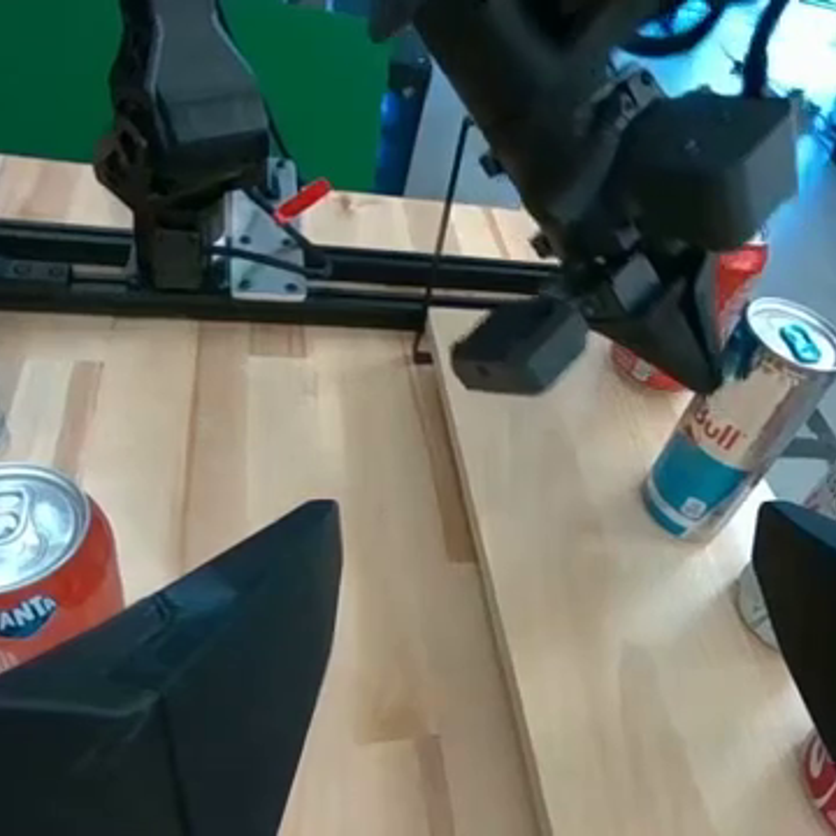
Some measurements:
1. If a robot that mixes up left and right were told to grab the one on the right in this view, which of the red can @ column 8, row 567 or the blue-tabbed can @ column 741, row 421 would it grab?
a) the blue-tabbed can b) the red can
b
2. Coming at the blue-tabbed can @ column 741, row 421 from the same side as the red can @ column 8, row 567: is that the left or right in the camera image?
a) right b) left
b
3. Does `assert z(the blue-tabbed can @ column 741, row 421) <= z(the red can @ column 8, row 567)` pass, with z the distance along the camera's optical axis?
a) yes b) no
b
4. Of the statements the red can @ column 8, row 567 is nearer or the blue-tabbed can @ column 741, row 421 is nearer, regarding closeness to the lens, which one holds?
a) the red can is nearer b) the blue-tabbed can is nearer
a
